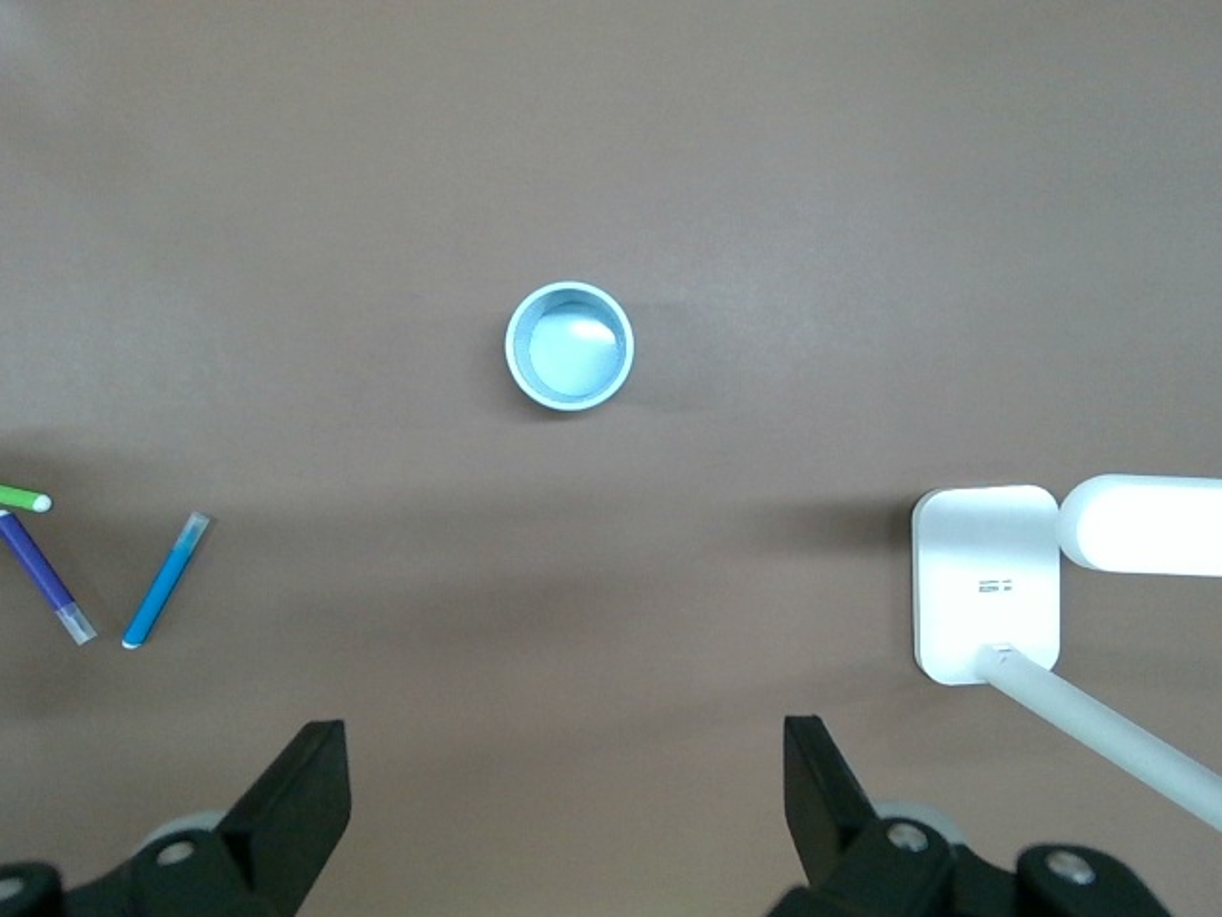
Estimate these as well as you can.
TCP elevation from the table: 469 millimeters.
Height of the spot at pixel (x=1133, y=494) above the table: 327 millimeters.
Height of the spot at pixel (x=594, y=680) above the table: 0 millimeters.
